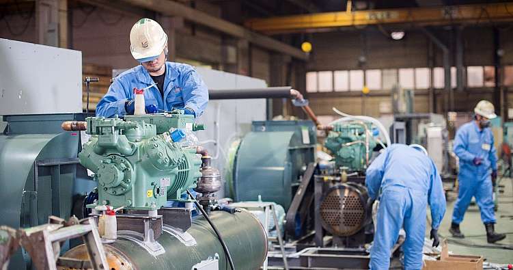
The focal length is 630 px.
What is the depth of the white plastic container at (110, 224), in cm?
261.3
